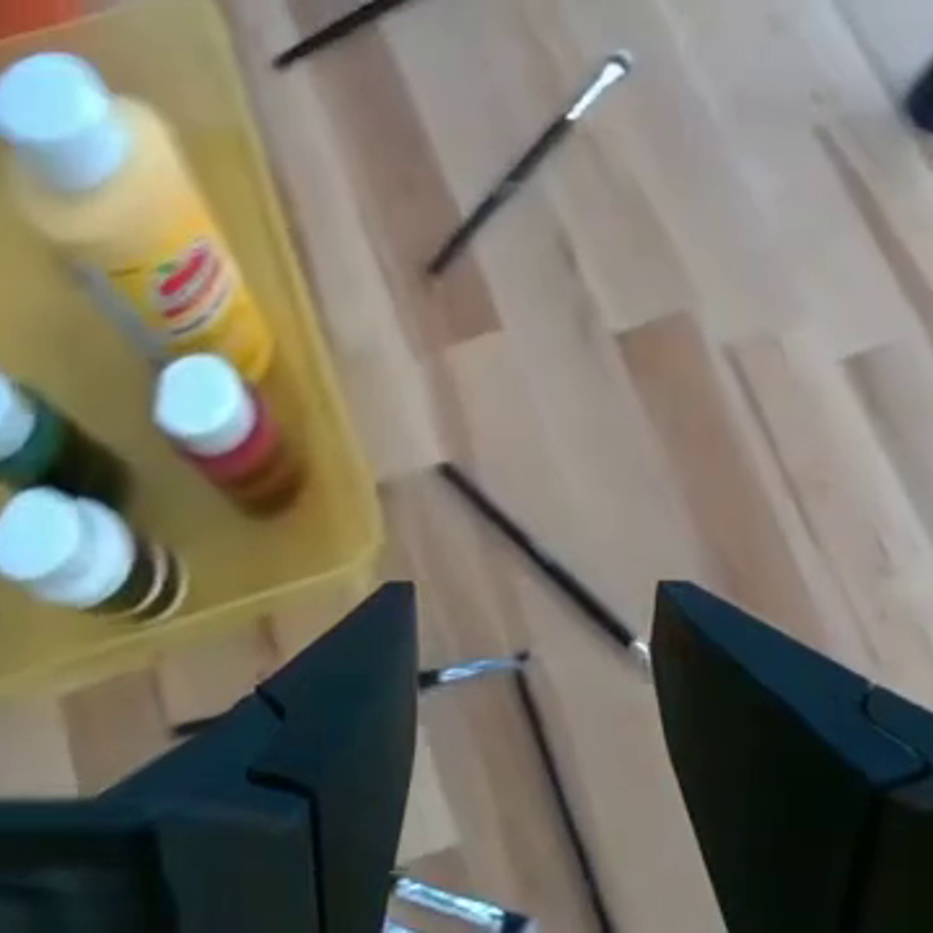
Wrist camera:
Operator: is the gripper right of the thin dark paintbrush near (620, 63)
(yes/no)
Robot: no
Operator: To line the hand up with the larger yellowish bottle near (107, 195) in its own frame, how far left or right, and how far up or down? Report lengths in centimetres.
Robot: left by 11.2 cm and up by 4.5 cm
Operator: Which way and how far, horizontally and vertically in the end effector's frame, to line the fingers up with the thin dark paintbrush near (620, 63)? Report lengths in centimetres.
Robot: right by 6.6 cm and up by 9.9 cm
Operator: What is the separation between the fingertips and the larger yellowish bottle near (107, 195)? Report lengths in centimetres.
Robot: about 19.3 cm
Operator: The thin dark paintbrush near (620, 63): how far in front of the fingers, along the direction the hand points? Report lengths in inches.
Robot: about 14.6 in
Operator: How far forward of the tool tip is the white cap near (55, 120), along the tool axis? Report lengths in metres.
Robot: about 0.135 m
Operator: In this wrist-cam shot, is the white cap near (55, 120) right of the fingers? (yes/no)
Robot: no
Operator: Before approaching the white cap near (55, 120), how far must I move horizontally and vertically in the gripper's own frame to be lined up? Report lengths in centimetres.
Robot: left by 11.7 cm and up by 6.4 cm
